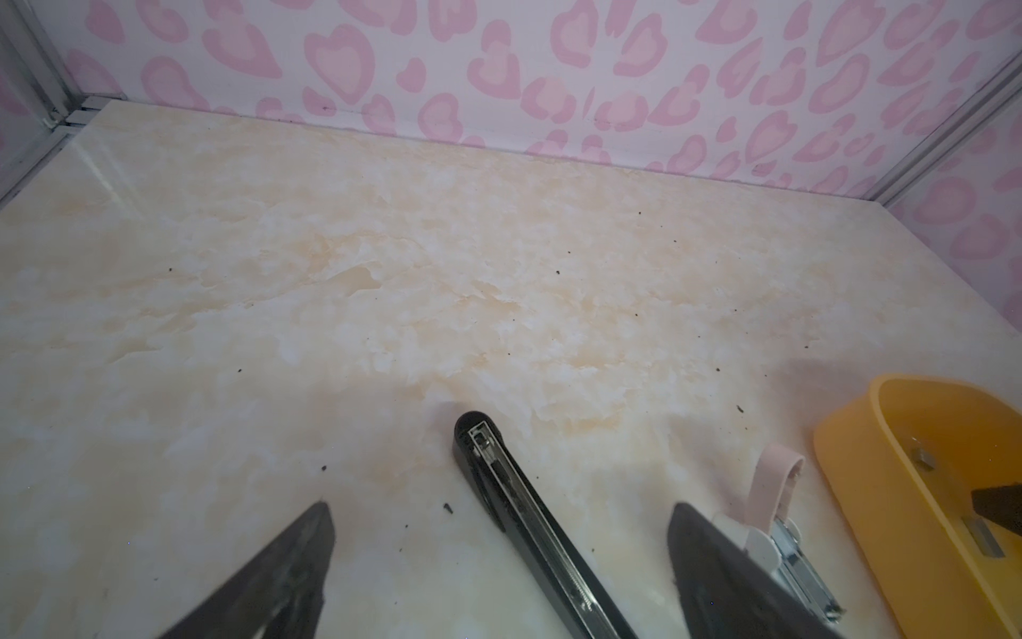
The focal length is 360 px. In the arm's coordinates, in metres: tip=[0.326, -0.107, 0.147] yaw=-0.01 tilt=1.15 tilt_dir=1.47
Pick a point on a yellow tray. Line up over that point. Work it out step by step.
Yellow tray: at (899, 538)
Where the gripper would land: (442, 580)
Offset right in the image ≈ 0.297 m
Offset up in the image ≈ 0.021 m
Image right, in the arm's axes = (cos(yaw), sin(yaw)) = (cos(-0.01), sin(-0.01)) = (1.000, -0.010)
Image up, in the arm's axes = (-sin(yaw), cos(yaw)) = (0.010, 1.000)
Move = offset right × image right + offset up × image up = 0.297 × (1.000, -0.010) + 0.021 × (0.010, 1.000) = (0.297, 0.018) m
Goal = tip + move = (0.326, -0.107) + (0.297, 0.018) = (0.623, -0.089) m
Length of the move = √(0.297² + 0.018²) = 0.298 m
Lined up before moving (within 0.02 m)? 0.298 ≥ 0.02, so no
